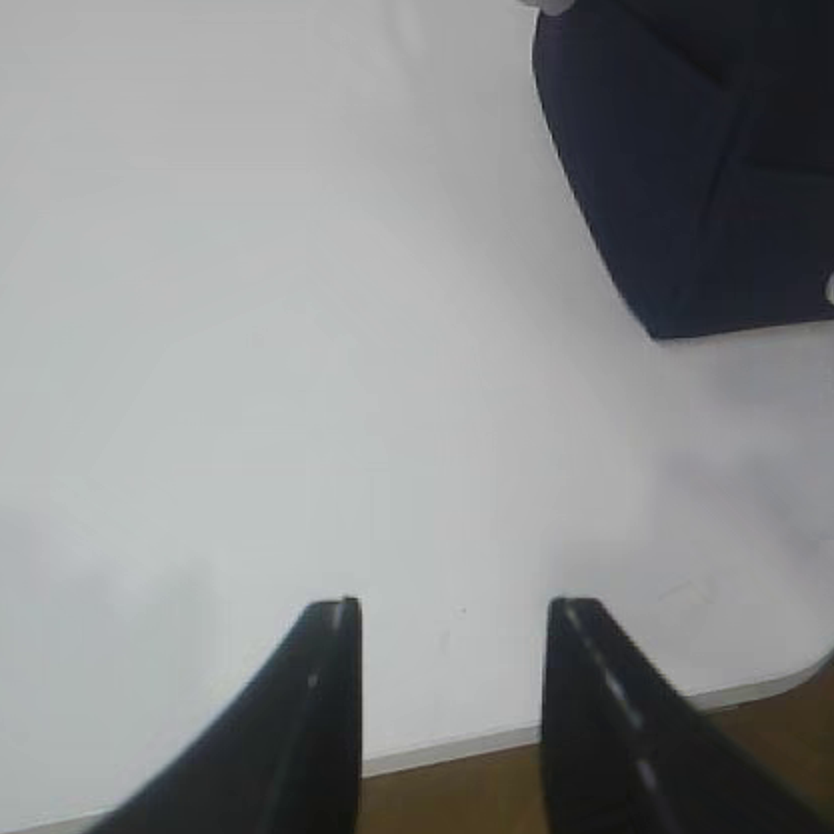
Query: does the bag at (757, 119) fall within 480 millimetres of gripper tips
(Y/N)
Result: Y.
